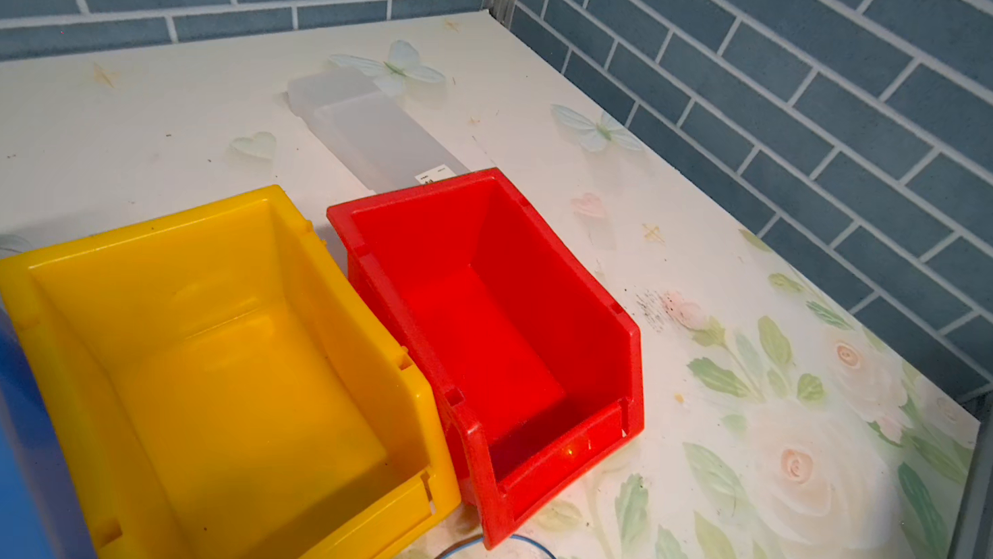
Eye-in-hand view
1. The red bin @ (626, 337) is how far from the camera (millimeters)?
Maybe 249 mm.
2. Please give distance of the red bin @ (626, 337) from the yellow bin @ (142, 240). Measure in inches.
I get 9.4 in.
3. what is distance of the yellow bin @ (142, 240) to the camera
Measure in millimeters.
205 mm, roughly.
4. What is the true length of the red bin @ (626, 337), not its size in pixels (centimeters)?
Probably 17.9 cm.
